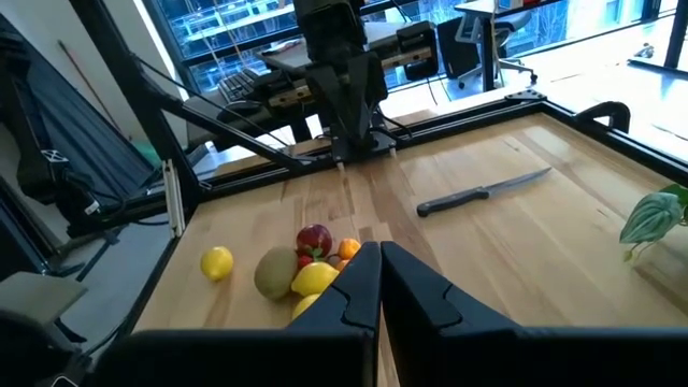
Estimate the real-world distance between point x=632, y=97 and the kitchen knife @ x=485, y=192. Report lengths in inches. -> About 103.8 in apart.
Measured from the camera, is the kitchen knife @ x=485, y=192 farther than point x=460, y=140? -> no
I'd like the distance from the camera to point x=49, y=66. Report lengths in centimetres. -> Roughly 250.8 cm.
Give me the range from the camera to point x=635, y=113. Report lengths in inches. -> Depth: 86.3 in.
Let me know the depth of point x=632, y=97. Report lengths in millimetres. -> 2366 mm or so.
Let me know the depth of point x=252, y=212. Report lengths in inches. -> 24.9 in or so.
